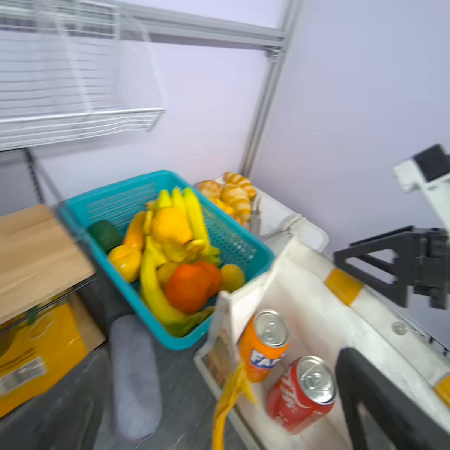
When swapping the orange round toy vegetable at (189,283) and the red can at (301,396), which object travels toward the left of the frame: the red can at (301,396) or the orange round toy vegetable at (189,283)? the red can
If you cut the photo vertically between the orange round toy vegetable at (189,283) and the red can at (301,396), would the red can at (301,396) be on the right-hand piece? yes
